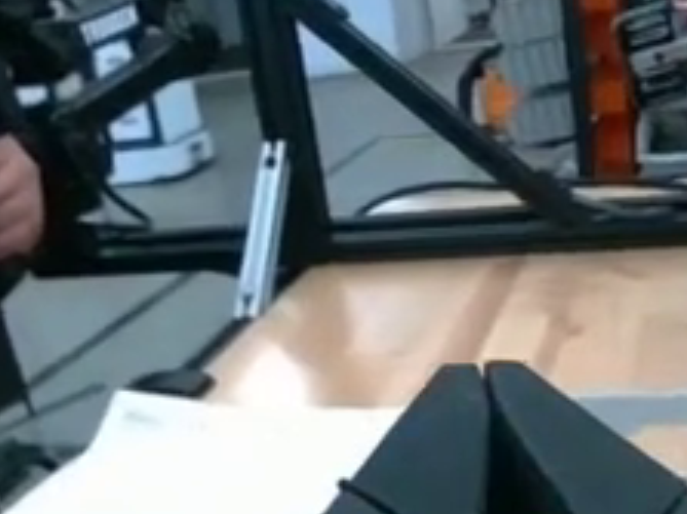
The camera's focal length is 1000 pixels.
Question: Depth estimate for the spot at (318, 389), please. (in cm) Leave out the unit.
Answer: 59.5

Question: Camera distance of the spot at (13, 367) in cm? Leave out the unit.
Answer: 254.4

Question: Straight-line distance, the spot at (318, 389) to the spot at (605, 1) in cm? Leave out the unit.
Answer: 182.8

